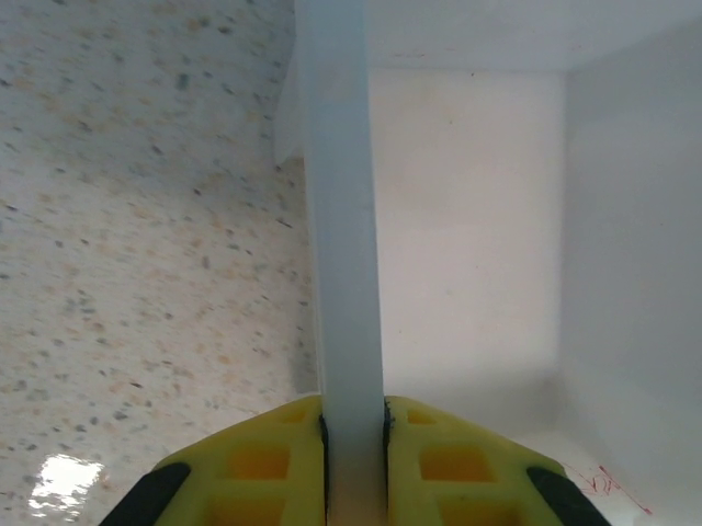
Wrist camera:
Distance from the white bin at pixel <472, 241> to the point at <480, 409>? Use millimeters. 69 mm
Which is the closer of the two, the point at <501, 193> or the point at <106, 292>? the point at <106, 292>
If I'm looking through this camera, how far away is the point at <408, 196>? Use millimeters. 153 mm
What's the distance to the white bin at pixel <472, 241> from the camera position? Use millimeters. 162 mm
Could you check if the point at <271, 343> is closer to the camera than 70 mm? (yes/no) no
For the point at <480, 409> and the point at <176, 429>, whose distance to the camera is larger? the point at <480, 409>
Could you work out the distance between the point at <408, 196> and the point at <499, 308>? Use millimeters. 59 mm
